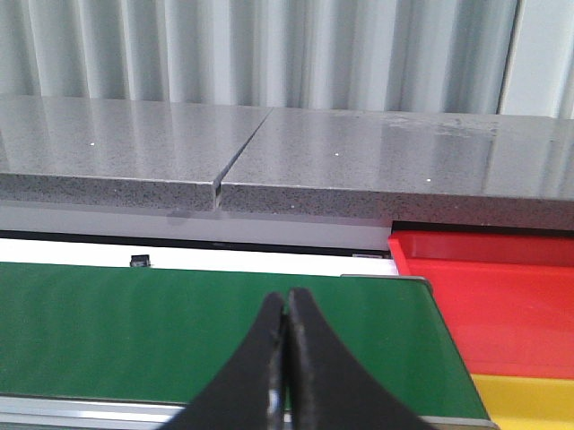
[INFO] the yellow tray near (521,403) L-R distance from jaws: 17.3 centimeters right.
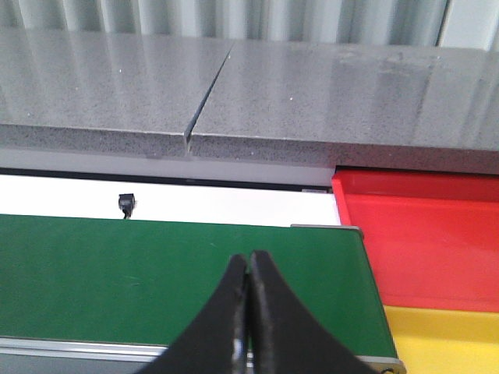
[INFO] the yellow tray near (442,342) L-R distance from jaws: 18.7 centimeters right.
